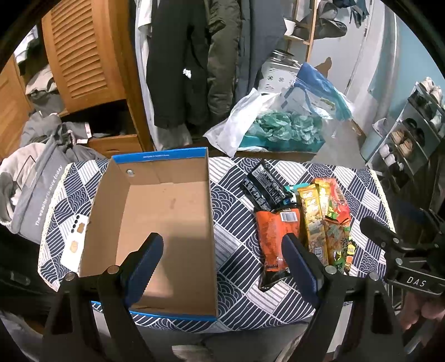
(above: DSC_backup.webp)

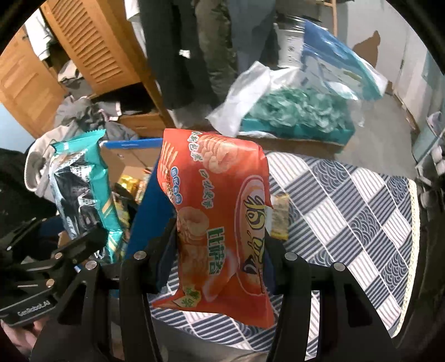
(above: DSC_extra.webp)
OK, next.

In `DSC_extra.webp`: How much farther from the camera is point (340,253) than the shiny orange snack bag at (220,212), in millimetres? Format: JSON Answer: {"estimate_mm": 153}
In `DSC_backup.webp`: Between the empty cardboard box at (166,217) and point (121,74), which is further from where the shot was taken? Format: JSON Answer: {"estimate": "point (121,74)"}
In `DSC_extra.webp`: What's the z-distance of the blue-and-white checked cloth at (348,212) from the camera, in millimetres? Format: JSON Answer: {"estimate_mm": 272}
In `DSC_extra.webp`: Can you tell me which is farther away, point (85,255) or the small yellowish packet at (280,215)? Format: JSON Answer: {"estimate": "small yellowish packet at (280,215)"}
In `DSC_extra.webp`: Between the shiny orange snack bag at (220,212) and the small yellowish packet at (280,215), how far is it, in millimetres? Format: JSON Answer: {"estimate_mm": 223}
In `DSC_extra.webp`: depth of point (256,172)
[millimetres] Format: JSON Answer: {"estimate_mm": 89}
